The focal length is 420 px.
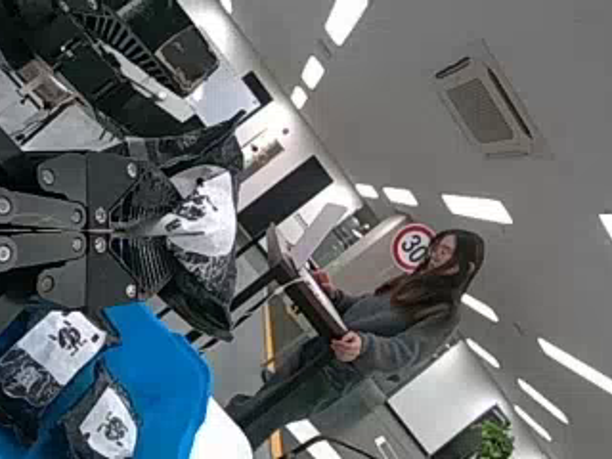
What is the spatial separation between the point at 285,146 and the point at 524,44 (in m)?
4.979

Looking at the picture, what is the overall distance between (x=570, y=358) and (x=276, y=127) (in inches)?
212.10

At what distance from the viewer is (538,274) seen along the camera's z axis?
4.033m

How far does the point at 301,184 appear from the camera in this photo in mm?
7226

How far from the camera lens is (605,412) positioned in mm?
4545

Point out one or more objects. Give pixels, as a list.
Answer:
- white label (207, 217)

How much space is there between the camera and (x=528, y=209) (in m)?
3.505

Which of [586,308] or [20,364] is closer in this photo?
[20,364]

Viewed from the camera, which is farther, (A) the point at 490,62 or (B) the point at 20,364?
(A) the point at 490,62

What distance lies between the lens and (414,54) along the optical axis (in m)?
3.546

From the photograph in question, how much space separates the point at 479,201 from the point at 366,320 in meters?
3.014

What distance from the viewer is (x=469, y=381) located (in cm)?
716.7

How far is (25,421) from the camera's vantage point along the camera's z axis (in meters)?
0.334

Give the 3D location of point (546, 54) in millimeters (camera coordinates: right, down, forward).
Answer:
(1409, -1029, 2395)

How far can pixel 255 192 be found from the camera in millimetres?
7135

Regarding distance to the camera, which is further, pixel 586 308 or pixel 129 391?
pixel 586 308

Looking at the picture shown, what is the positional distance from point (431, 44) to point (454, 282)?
237.1cm

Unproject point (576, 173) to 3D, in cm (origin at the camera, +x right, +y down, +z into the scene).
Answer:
(183.1, -38.2, 276.3)
